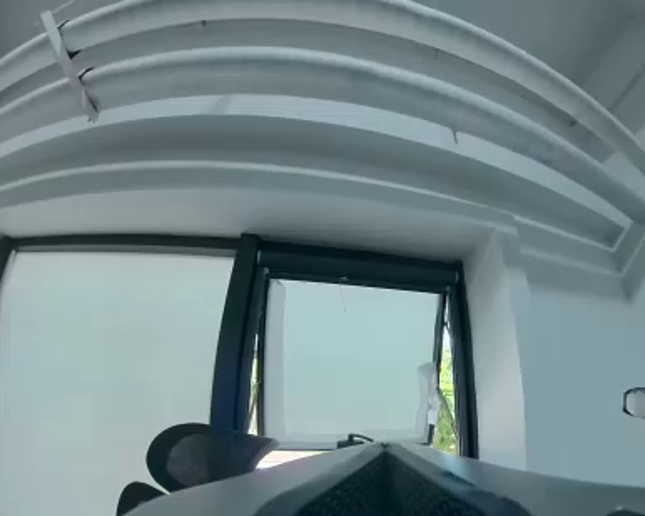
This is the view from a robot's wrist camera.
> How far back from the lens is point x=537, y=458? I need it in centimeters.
Close to 41.3 centimeters.
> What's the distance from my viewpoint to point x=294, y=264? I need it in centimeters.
It's about 101.0 centimeters away.
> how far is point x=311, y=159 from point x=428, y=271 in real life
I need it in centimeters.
My estimate is 64.4 centimeters.
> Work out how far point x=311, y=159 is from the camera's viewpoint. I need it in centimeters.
Roughly 95.4 centimeters.
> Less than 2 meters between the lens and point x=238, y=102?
Yep.
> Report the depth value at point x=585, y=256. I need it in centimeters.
That's 84.8 centimeters.
